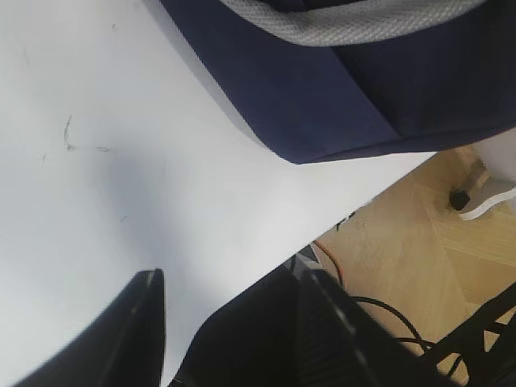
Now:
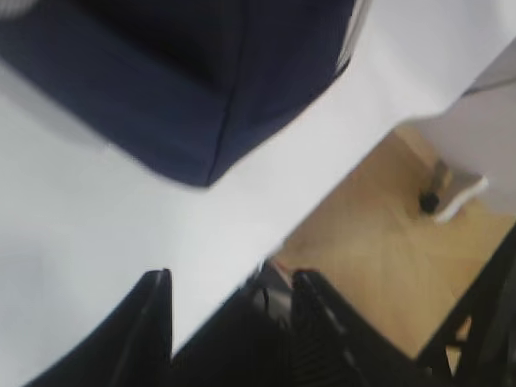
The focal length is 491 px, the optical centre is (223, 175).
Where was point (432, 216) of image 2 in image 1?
[459, 213]
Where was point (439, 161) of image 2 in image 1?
[477, 161]
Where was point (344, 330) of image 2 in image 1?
on the gripper
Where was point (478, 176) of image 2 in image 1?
[515, 183]
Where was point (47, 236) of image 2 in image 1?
[172, 156]
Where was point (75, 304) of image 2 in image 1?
[186, 223]
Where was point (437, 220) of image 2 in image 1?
[463, 217]
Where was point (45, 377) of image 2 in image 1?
on the gripper
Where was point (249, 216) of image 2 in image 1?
[347, 173]
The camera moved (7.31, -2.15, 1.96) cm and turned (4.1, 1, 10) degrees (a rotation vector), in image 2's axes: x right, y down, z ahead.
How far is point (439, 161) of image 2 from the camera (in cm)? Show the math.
Match in image 1: (477, 161)
Lens distortion: small
With the camera's turn undone = (477, 161) rotated by (-4.1, -1, -10) degrees = (462, 153)
Shift in x = 462 - 439 = 23 px
Pixels from centre = 462 - 223 = 239 px
Depth = (focal length × move right - pixels from centre × move ahead) / shift = (491 × 7.31 - 239 × 1.96) / 23 = (3589.21 - 468.44) / 23 = 3120.77 / 23 = 135.7 cm
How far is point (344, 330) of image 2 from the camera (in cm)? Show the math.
Match in image 1: it moves with the camera, so can't triangulate
Depth by eye ≈ 8.8 cm
